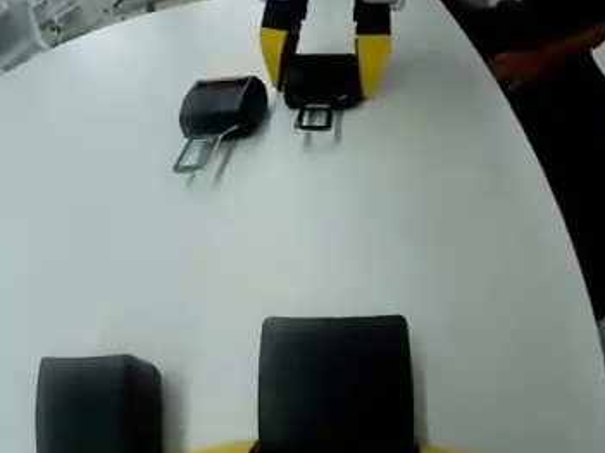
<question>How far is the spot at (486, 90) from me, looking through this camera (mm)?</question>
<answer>Maybe 256 millimetres.</answer>
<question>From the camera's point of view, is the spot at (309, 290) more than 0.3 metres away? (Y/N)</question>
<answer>N</answer>
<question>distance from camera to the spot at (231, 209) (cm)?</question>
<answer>I'd estimate 18.9 centimetres.</answer>
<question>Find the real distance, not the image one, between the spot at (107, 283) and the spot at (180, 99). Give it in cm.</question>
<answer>Just about 16.2 centimetres.</answer>
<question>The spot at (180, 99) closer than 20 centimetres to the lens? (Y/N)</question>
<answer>N</answer>
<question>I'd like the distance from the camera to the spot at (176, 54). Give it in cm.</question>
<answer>About 32.9 centimetres.</answer>
